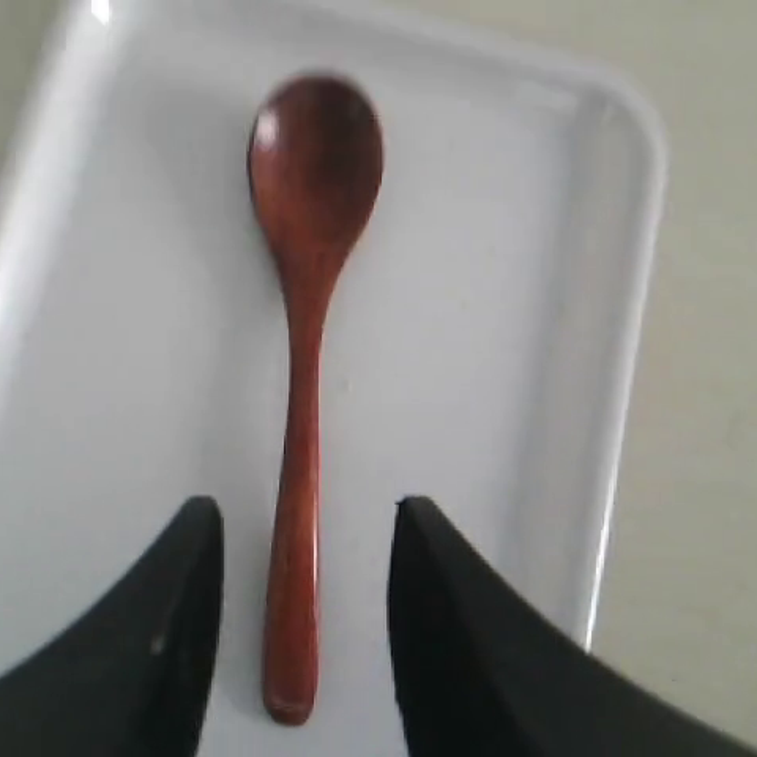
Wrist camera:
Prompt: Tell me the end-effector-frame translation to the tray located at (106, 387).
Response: Left by 6.1 centimeters / down by 2.2 centimeters / forward by 11.6 centimeters.

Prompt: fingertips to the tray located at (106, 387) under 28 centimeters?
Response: Yes.

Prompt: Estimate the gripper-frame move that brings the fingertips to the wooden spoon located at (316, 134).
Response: Right by 0.2 centimeters / up by 4.9 centimeters / forward by 14.2 centimeters.

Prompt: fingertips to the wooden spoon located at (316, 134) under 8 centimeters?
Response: No.

